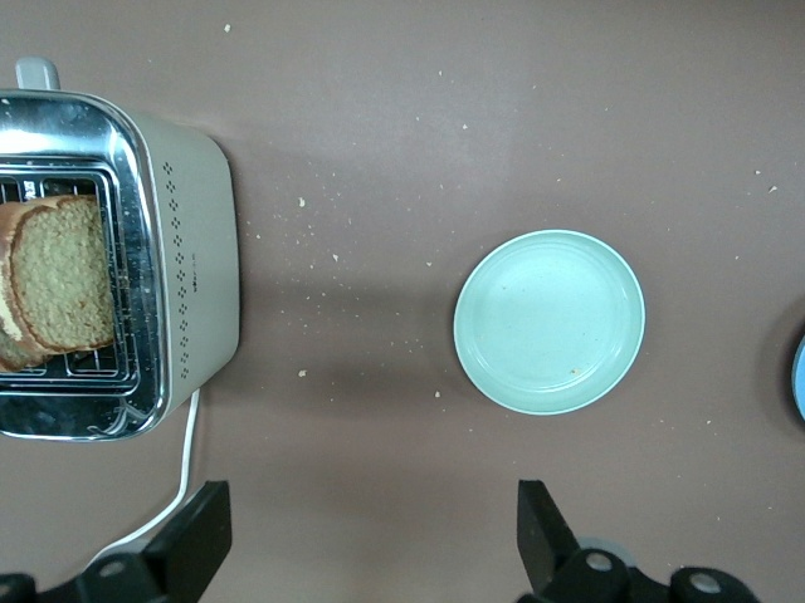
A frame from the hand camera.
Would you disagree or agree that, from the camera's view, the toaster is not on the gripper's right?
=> agree
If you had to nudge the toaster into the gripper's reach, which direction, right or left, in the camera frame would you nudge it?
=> right
